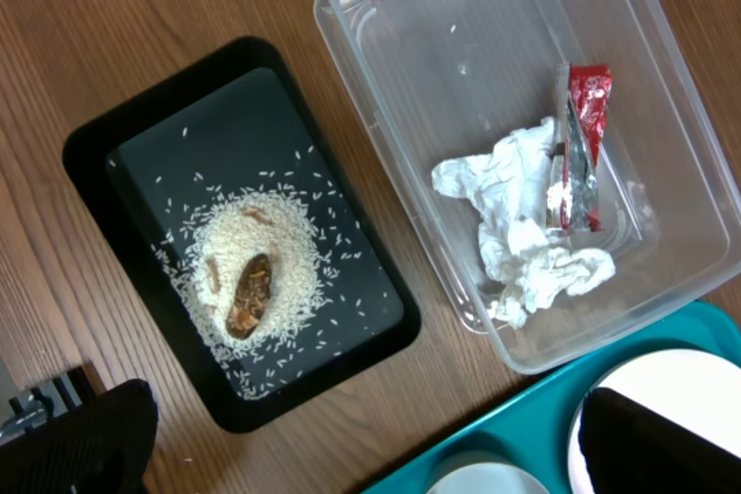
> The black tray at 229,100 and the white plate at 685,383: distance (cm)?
46.7
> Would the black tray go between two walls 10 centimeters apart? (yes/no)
No
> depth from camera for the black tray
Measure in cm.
36.8
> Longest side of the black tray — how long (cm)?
28.1
